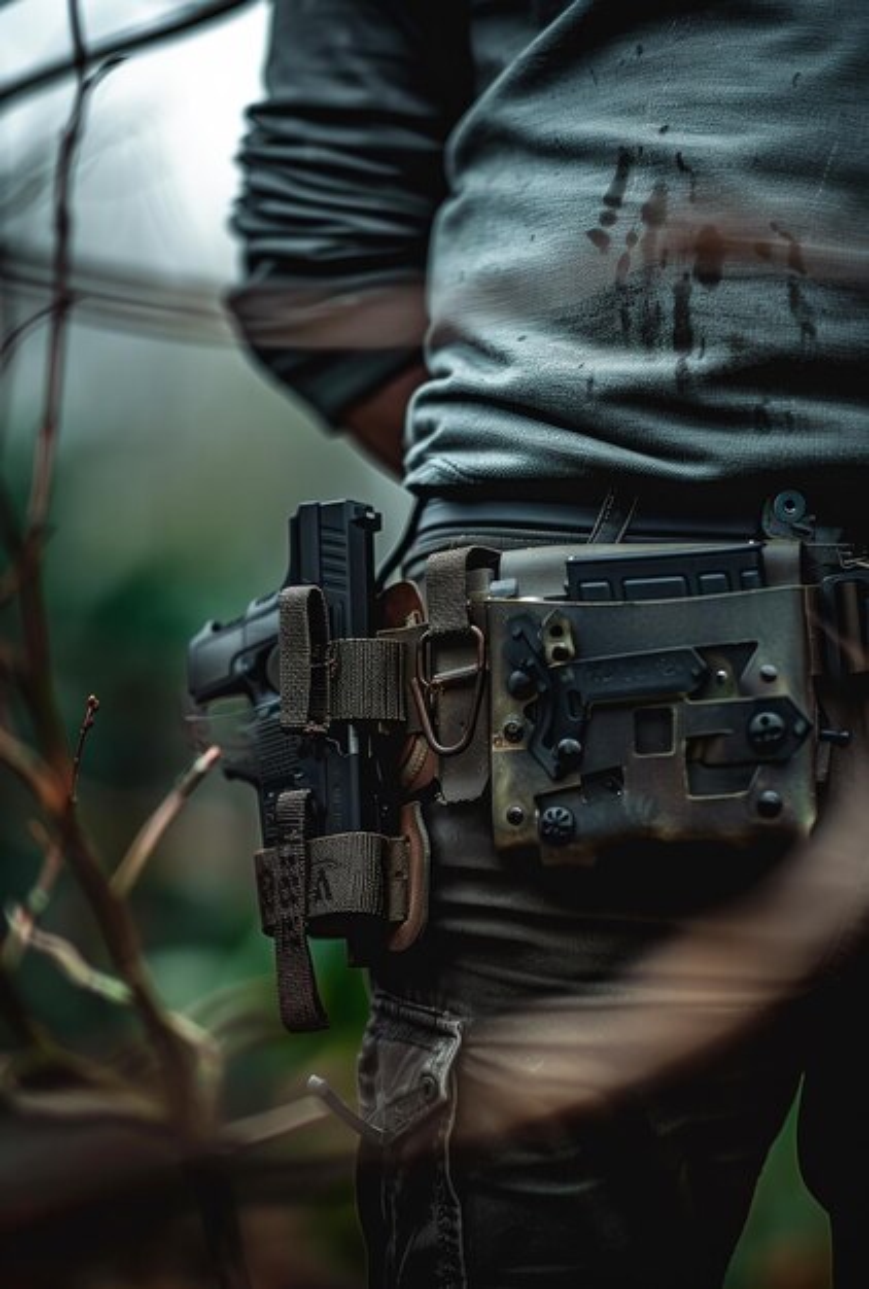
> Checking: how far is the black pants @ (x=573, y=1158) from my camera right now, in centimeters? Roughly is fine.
105 centimeters.
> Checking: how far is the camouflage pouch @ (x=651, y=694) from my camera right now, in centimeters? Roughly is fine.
104 centimeters.
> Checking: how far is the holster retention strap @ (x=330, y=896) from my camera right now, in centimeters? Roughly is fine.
109 centimeters.
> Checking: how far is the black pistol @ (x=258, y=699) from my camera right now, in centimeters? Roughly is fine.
118 centimeters.
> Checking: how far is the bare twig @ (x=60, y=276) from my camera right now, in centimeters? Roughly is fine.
121 centimeters.
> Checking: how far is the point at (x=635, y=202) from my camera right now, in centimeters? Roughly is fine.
109 centimeters.
